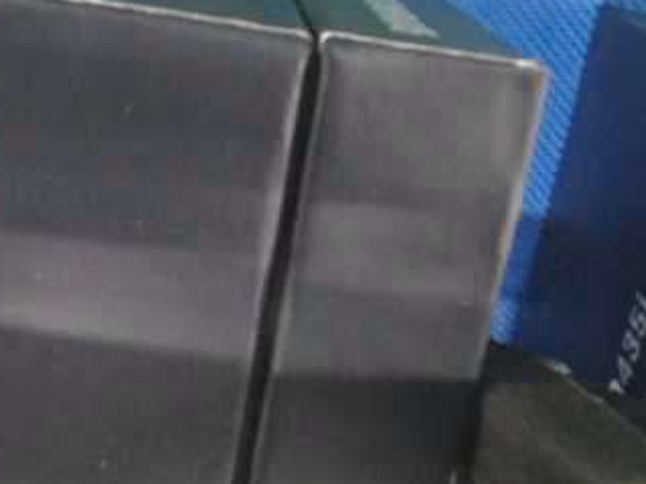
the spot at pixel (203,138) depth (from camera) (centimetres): 11.8
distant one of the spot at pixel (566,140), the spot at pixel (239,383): spot at pixel (566,140)
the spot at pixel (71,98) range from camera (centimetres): 11.7
